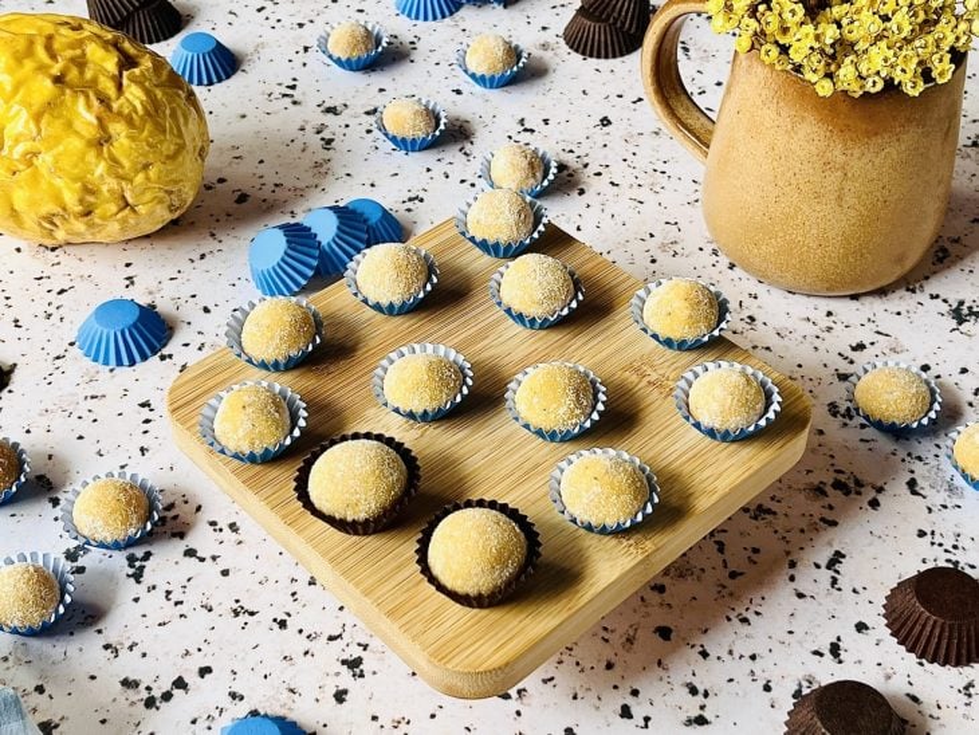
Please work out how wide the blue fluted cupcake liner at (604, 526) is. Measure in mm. Approximately 35 mm
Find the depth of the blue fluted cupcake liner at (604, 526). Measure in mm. Approximately 534 mm
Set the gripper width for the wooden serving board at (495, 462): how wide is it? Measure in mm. Approximately 136 mm
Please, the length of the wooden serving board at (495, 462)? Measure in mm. Approximately 192 mm
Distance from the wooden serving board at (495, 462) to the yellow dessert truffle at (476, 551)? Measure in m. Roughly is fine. Approximately 0.05 m
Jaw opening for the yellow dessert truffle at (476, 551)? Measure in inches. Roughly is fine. Approximately 1 in
